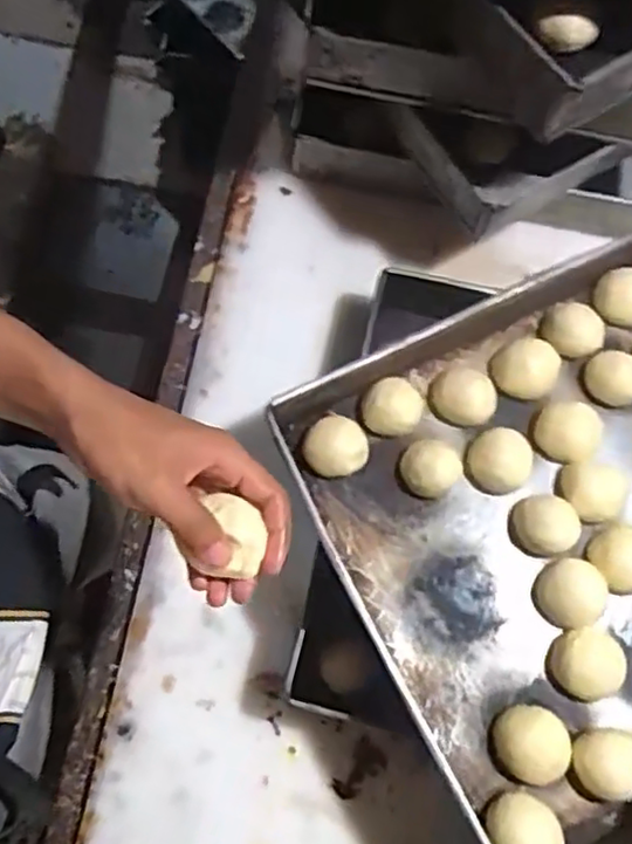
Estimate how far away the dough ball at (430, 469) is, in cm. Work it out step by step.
Edge pixels: (397, 469), (463, 469)
Real span ~ 5.6 cm
Apparent span = 463 - 397 = 66 px
Focal length ~ 750 px
Distance = focal length * real span / apparent span = 750 * 5.6 / 66 = 63.6 cm
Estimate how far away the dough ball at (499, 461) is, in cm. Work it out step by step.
Edge pixels: (464, 461), (533, 461)
Real span ~ 6.0 cm
Apparent span = 533 - 464 = 69 px
Distance = focal length * real span / apparent span = 750 * 6.0 / 69 = 65.2 cm
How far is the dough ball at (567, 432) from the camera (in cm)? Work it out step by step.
Edge pixels: (530, 432), (603, 432)
Real span ~ 6.4 cm
Apparent span = 603 - 530 = 73 px
Distance = focal length * real span / apparent span = 750 * 6.4 / 73 = 65.8 cm
